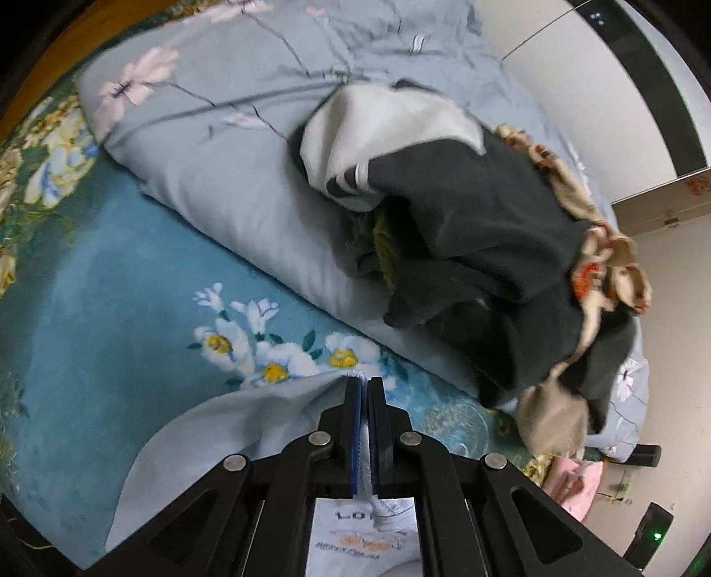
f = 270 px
How far into the scene is the folded grey-blue floral quilt at (x=231, y=147), counting from the camera, in millimeters? No need to be exact. Spell it out.
two hundred nine millimetres
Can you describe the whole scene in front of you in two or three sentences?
I am looking down at a bed covered with a teal sheet printed with white and yellow flowers. A grey-blue quilt with a floral pattern lies across it, with a heap of dark grey and beige patterned fabric on top. A pale garment with printing on it is at my gripper, and white cabinet panels are visible in the upper right.
Give me the range from the camera to the spot at pixel (x=449, y=192). Measure in millimeters. No need to be exact. Spell it out.
one hundred sixty-two millimetres
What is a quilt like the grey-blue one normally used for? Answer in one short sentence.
It is normally used to keep a person warm in bed.
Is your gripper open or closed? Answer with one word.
Closed
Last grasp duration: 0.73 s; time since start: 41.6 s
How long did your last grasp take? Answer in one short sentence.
My last grasp took 0.73 s.
